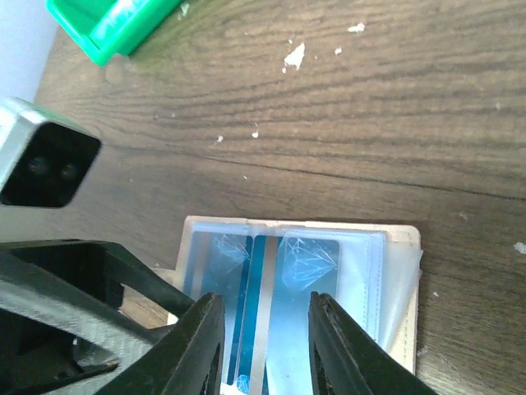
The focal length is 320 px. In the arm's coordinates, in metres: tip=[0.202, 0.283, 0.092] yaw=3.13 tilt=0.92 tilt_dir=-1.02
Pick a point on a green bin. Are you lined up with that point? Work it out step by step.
Green bin: at (107, 28)
Where the gripper would land if lowered vertically: (353, 307)
Error right in the picture ≈ -0.207 m
Error up in the picture ≈ 0.251 m
Picture right, in the arm's axes = (cos(yaw), sin(yaw)) = (cos(3.13), sin(3.13)) = (-1.000, 0.012)
Picture up, in the arm's axes = (-sin(yaw), cos(yaw)) = (-0.012, -1.000)
Move = error right × picture right + error up × picture up = -0.207 × (-1.000, 0.012) + 0.251 × (-0.012, -1.000) = (0.204, -0.253) m
New position = tip + move = (0.202, 0.283) + (0.204, -0.253) = (0.406, 0.030) m
Length of the move = √(0.204² + (-0.253)²) = 0.325 m
Lined up (within 0.02 m)? 0.325 ≥ 0.02, so no
